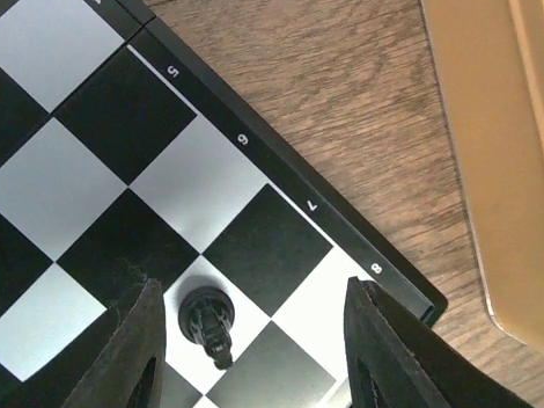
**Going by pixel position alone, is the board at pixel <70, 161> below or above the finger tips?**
above

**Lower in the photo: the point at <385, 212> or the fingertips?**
the fingertips

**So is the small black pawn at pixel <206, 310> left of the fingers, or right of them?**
left

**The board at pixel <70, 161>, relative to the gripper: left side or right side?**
left

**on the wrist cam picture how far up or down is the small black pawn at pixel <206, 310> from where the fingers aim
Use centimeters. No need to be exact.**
down by 3 cm

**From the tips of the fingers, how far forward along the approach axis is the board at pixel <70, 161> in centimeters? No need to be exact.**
5 cm

